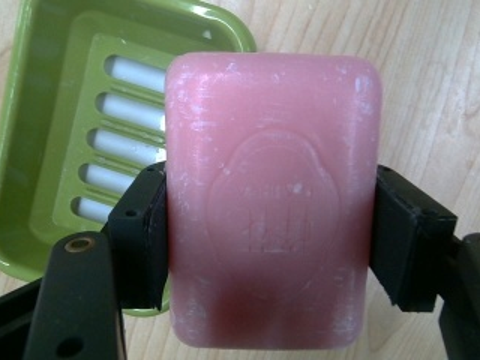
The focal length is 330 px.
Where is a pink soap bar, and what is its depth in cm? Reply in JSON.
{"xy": [273, 114], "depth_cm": 6.2}
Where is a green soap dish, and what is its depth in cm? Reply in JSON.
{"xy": [81, 132], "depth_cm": 14.3}
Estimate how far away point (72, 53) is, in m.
0.14
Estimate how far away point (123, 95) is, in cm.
14.3
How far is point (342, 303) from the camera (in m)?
0.07
